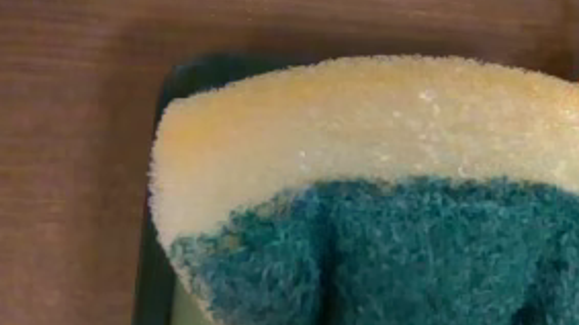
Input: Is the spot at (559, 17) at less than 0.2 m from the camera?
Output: No.
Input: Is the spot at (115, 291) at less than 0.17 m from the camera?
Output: No.
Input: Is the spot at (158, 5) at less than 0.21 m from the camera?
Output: No.
